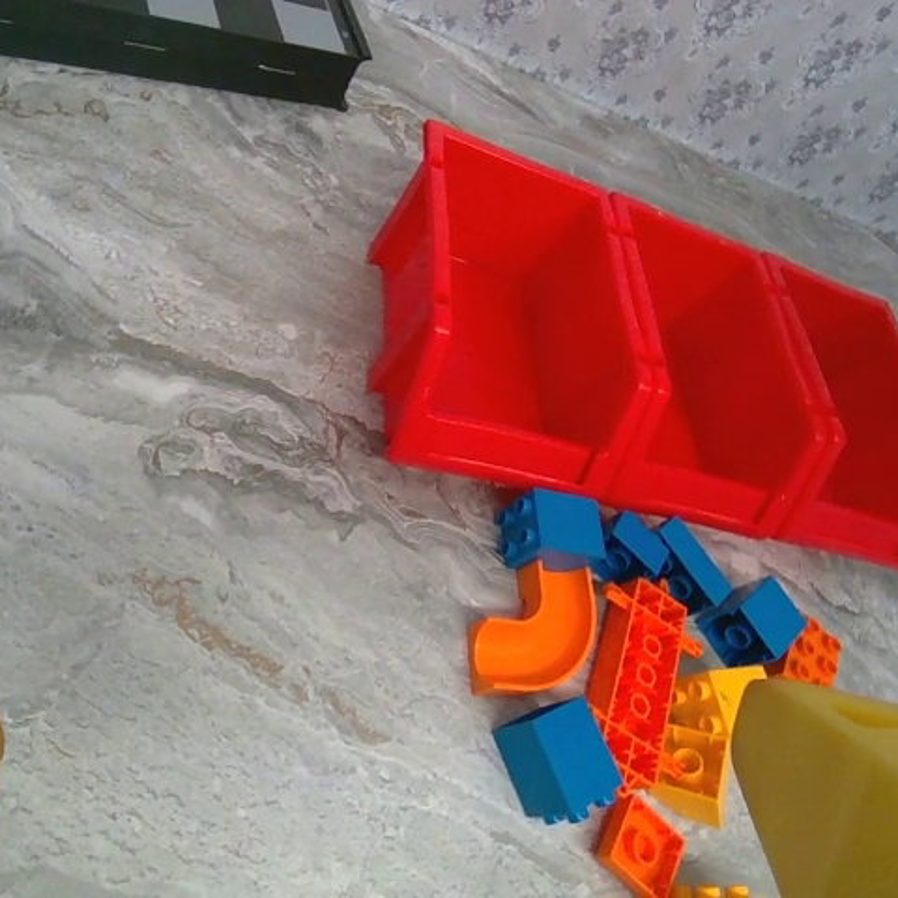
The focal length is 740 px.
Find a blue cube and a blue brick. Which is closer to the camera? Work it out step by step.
Blue cube: pixel (562, 767), depth ≈ 29.8 cm
Blue brick: pixel (753, 627), depth ≈ 37.9 cm
Depths: 29.8 < 37.9
Answer: blue cube
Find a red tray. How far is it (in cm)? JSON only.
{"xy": [874, 509], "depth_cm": 47.2}
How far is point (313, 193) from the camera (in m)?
0.441
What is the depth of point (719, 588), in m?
0.379
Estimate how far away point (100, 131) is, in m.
0.397
